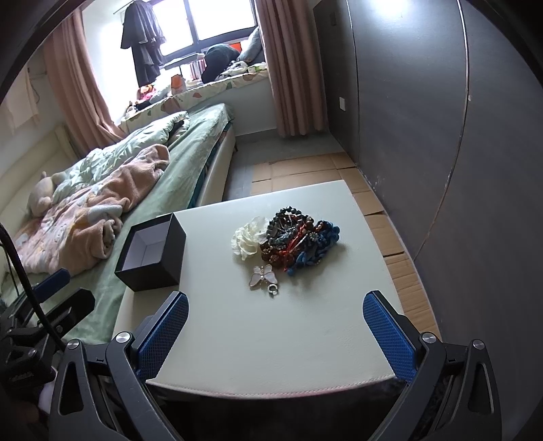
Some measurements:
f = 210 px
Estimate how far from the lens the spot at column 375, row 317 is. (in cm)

That's 8.9 centimetres.

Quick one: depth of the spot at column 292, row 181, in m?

Close to 1.222 metres.

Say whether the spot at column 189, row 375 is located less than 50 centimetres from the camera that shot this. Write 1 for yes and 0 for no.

1

